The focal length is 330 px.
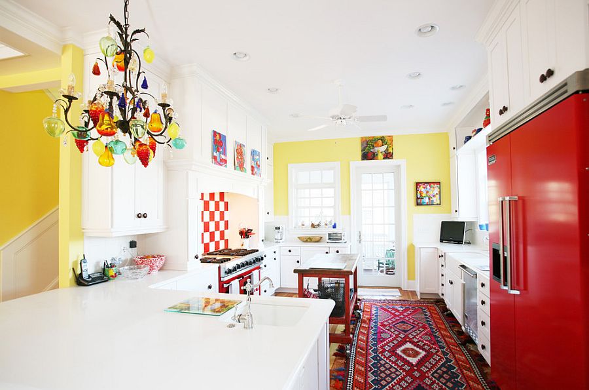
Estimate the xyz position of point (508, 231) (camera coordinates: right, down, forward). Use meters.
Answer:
(1.36, 0.23, 2.10)

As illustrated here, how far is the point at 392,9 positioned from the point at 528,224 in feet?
5.67

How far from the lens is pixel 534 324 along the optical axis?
1849mm

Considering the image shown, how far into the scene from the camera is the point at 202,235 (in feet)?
14.0

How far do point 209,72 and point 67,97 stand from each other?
2.04 meters

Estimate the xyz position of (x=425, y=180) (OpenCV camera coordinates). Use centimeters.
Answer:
(233, -26, 586)

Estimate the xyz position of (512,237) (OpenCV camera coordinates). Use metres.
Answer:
(1.37, 0.27, 2.08)

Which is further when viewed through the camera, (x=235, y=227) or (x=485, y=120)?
(x=235, y=227)

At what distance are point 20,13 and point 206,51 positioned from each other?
1328mm

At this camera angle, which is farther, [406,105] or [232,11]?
[406,105]

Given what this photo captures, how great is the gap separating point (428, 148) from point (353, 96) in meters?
2.41

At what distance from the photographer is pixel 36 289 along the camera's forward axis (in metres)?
3.20

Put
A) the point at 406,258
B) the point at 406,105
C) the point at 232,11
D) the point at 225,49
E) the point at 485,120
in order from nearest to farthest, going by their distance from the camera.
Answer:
the point at 232,11, the point at 225,49, the point at 485,120, the point at 406,105, the point at 406,258

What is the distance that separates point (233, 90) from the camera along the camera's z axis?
4008mm

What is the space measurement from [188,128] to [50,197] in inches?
65.1

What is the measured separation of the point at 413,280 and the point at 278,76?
4.27 m

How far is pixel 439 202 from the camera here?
5789 millimetres

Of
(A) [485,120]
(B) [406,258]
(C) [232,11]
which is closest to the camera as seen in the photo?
(C) [232,11]

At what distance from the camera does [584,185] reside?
1.44m

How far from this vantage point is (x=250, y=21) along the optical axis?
255 centimetres

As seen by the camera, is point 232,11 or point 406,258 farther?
point 406,258

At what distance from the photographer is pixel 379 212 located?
616 centimetres

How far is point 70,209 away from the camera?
2613 millimetres
